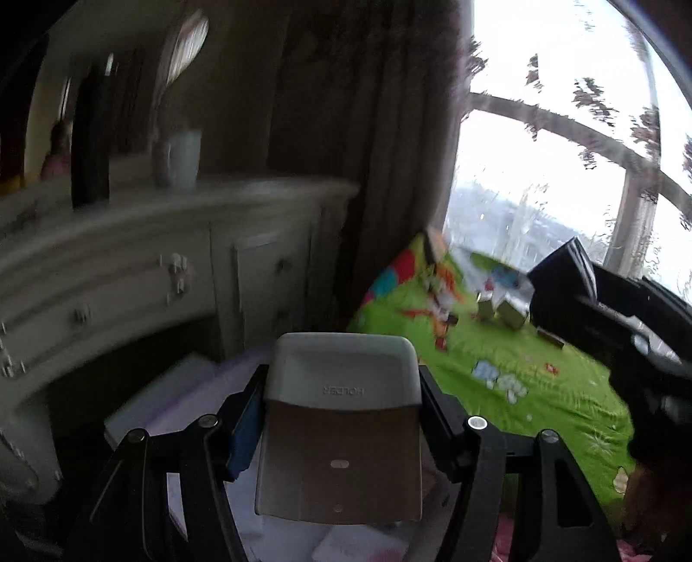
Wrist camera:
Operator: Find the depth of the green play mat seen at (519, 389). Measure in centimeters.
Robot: Relative to the camera, the green play mat seen at (519, 389) sits at a depth of 32.7 cm.
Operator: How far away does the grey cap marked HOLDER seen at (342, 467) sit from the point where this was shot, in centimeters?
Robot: The camera sees the grey cap marked HOLDER seen at (342, 467) at a depth of 8.5 cm.
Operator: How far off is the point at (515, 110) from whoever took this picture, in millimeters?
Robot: In camera coordinates, the point at (515, 110) has a depth of 519 mm.
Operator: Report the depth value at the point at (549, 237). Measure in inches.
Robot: From the lens, the point at (549, 237) is about 24.1 in away.
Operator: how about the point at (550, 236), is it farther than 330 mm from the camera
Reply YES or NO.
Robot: YES
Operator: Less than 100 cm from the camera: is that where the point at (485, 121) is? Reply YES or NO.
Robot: YES
